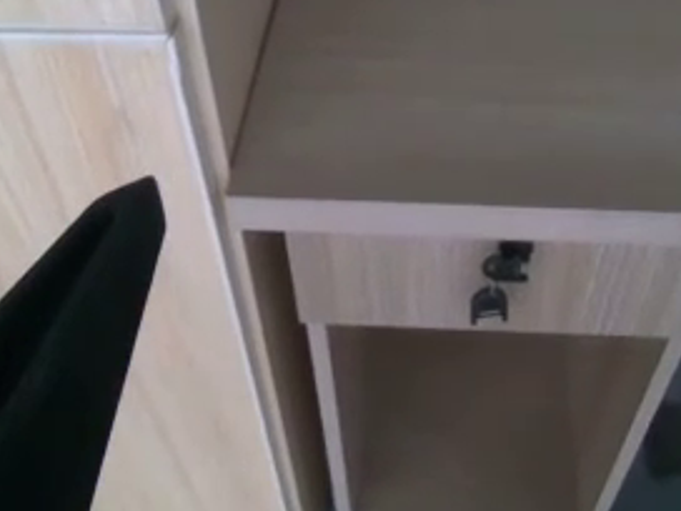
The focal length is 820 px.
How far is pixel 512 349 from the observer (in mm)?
1032

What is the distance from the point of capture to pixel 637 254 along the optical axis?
0.49 m

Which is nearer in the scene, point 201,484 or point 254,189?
point 254,189

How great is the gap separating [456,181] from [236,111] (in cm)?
13.7

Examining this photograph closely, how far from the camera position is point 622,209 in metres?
0.45

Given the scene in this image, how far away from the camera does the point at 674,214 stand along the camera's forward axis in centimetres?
44.7

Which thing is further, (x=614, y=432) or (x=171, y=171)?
(x=614, y=432)

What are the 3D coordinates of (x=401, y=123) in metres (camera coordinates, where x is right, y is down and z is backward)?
(0.039, -0.080, -0.502)

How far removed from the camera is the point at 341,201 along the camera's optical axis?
464 mm

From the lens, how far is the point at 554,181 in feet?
1.53

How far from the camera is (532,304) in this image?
1.753 ft

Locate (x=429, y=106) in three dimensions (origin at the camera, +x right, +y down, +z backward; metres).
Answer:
(0.057, -0.093, -0.511)

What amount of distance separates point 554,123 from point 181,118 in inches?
8.84

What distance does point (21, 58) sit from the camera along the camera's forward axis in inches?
15.96

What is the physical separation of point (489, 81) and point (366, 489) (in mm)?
560

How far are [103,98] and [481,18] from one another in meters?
0.27

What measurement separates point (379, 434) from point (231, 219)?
1.807 ft

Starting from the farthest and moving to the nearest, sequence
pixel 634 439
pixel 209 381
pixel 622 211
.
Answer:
pixel 634 439
pixel 209 381
pixel 622 211

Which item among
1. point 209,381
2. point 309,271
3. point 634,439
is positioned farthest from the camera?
point 634,439

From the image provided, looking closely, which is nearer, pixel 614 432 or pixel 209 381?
pixel 209 381

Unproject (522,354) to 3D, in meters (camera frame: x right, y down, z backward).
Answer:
(0.232, 0.127, -1.029)

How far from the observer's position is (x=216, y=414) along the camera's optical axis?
2.148ft

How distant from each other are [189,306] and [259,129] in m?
0.13
